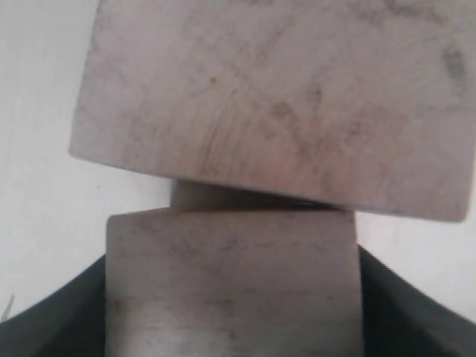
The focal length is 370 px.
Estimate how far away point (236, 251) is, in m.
0.08
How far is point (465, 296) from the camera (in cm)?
14.3
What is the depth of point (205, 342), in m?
0.08
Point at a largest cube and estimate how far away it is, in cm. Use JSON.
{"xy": [275, 97], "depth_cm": 7.1}
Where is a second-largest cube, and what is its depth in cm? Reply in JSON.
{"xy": [231, 282], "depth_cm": 7.9}
